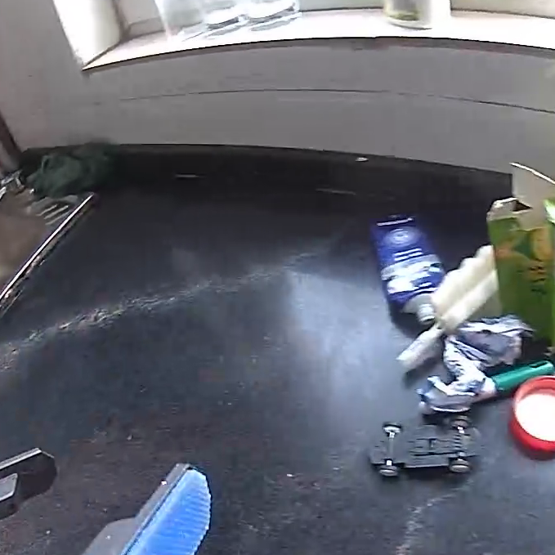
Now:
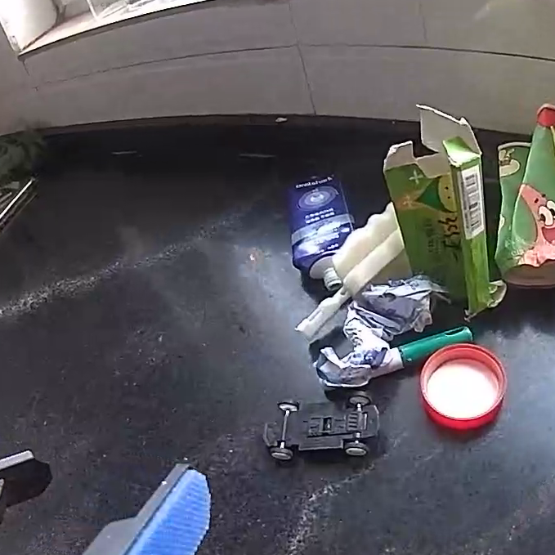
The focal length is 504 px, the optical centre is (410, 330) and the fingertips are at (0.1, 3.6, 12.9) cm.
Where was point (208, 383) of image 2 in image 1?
[308, 405]
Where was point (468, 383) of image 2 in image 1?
[554, 410]
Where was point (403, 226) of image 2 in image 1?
[499, 271]
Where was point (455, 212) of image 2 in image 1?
[546, 261]
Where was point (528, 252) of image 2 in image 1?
out of view
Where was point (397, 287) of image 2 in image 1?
[493, 324]
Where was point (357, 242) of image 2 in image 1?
[455, 283]
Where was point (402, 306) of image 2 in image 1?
[496, 341]
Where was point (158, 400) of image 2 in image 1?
[255, 420]
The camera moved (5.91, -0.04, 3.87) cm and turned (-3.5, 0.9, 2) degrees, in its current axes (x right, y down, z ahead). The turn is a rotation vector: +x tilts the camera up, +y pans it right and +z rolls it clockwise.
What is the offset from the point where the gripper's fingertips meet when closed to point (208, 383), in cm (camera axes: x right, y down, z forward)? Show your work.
In image 1: (308, 405)
Lens distortion: too large to triangulate
Depth ≈ 32.5 cm
Right of the camera ≈ -13.8 cm
Down from the camera ≈ 3.6 cm
From the fingertips = (right, down, depth) − fingertips = (-13.8, 3.6, 32.5) − (0.1, 3.6, 12.9) = (-13.9, 0.0, 19.6) cm
Would closing now pinch that exact spot? no
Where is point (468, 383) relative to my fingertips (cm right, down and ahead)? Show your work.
In image 1: (554, 410)
Lens distortion: small
Corrected for the turn = (554, 410) rotated by (3.5, -0.9, -2) degrees = (547, 374)
Shift in x = 547 − 468 = 79 px
Pixels from centre = 547 − 410 = 137 px
Depth = (focal length × move right − pixels from centre × move ahead) / shift = (504 × 5.91 − 137 × 3.87) / 79 = (2978.64 − 530.19) / 79 = 2448.45 / 79 = 31.0 cm
Right of the camera = (x − centre x) × depth / focal length = (468 − 410) × 31.0 / 504 = 3.6 cm
Down from the camera = (y − centre y) × depth / focal length = (383 − 330) × 31.0 / 504 = 3.3 cm
From the fingertips = (right, down, depth) − fingertips = (3.6, 3.3, 31.0) − (0.1, 3.6, 12.9) = (3.5, -0.3, 18.1) cm
Would closing now pinch that exact spot? no
